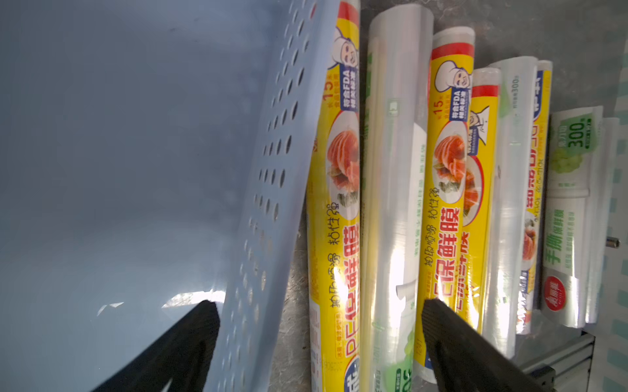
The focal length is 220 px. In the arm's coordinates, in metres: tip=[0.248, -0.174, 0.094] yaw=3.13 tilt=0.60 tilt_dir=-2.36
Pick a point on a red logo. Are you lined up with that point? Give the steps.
Red logo: at (554, 287)
Spot straight below the gripper: (271, 255)
Offset right in the picture ≈ 0.421 m
Offset up in the picture ≈ -0.103 m
Picture right, in the arm's axes = (cos(yaw), sin(yaw)) = (cos(3.13), sin(3.13)) = (-1.000, 0.012)
Picture up, in the arm's axes = (-sin(yaw), cos(yaw)) = (-0.012, -1.000)
Move = offset right · picture right + offset up · picture up = 0.421 · (-1.000, 0.012) + (-0.103) · (-0.012, -1.000) = (-0.420, 0.108) m
Target = tip + move = (0.248, -0.174) + (-0.420, 0.108) = (-0.172, -0.066) m
Distance to move = √((-0.420)² + 0.108²) = 0.434 m
Lined up (within 0.02 m)? 0.434 ≥ 0.02, so no
